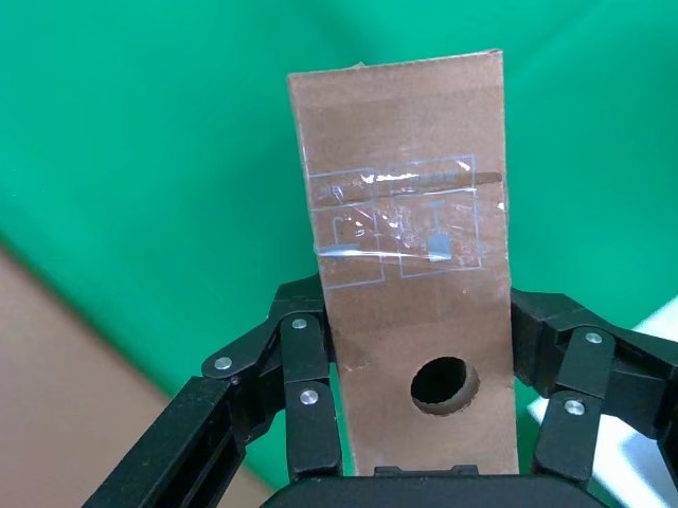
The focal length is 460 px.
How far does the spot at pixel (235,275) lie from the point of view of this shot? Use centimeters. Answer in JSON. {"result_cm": 38.9}
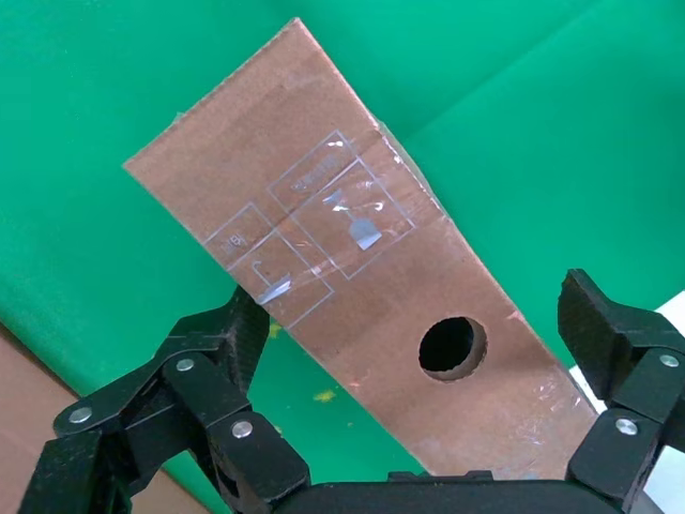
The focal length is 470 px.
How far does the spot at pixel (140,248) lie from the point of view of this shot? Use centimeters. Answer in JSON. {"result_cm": 35.7}
